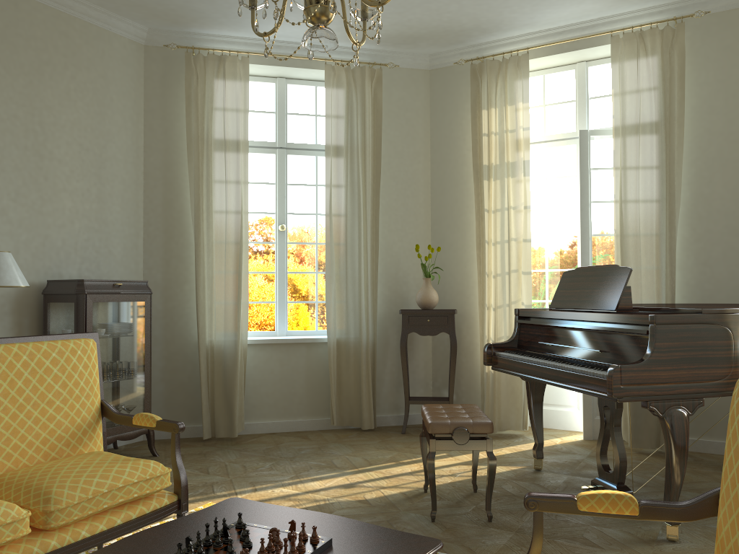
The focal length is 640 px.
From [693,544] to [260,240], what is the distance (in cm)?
437

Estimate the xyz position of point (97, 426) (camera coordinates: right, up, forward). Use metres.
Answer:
(-1.28, -0.71, 3.02)

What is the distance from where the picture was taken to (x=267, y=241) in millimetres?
6228

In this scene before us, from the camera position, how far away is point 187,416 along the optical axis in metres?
5.70

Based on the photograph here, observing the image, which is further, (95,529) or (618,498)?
(95,529)

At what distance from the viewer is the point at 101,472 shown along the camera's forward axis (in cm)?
251

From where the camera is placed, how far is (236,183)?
5.64 metres

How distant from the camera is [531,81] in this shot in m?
6.16

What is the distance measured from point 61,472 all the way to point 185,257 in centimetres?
340

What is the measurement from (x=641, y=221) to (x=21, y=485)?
15.2 ft

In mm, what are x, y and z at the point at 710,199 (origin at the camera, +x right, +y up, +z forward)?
(2705, 615, 5077)

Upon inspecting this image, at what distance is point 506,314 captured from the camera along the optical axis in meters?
5.74

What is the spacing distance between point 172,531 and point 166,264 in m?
3.89

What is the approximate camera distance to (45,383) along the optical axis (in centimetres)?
281

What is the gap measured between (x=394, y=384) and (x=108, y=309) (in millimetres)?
2740

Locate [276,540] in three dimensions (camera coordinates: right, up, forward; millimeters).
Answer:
(-277, -787, 1910)

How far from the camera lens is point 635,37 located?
5188 millimetres

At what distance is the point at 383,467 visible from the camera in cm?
466

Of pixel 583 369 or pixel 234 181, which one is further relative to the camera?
pixel 234 181

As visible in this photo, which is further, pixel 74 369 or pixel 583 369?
pixel 583 369

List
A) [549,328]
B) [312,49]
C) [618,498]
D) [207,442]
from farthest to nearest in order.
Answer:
[207,442] → [549,328] → [312,49] → [618,498]

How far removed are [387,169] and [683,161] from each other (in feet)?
8.49

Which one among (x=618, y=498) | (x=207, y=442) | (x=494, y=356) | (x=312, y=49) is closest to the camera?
(x=618, y=498)
